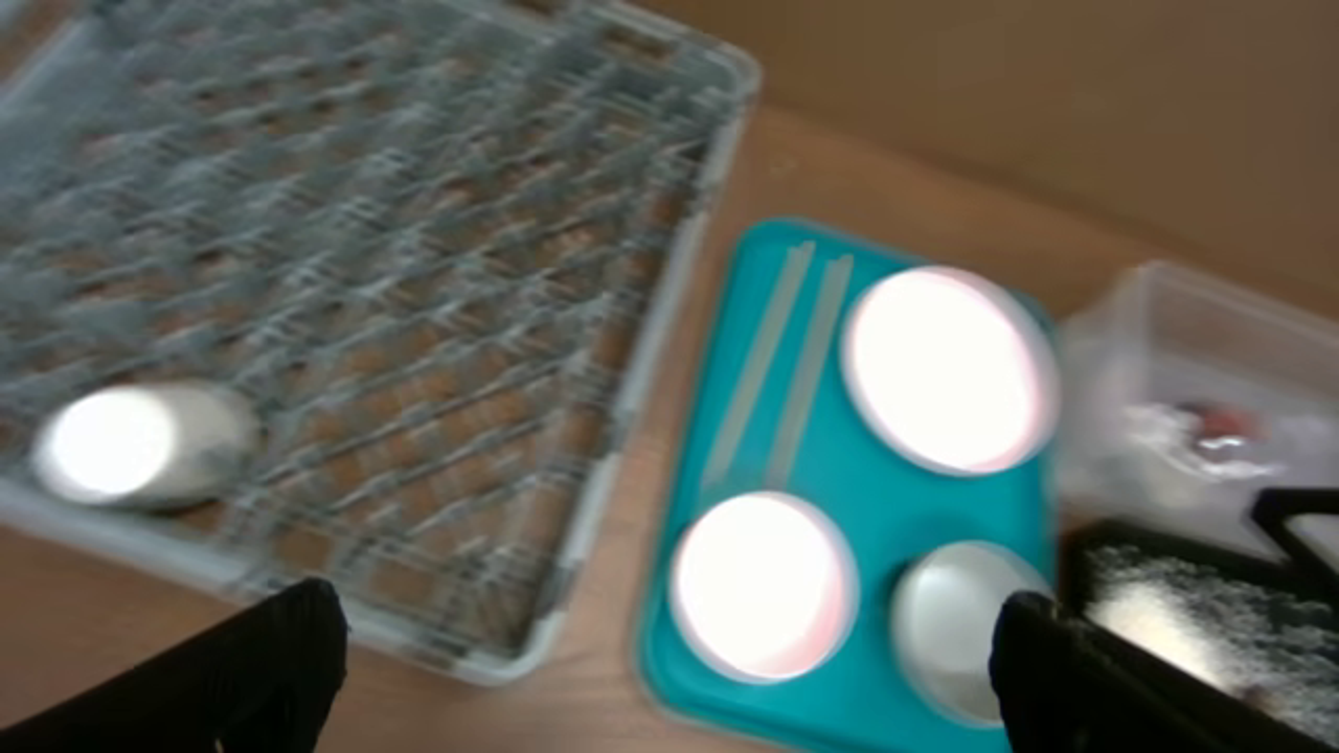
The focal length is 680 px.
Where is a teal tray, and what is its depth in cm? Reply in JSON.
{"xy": [848, 708], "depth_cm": 47.9}
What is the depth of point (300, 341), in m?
0.483
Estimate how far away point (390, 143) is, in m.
0.552
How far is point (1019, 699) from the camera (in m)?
0.089
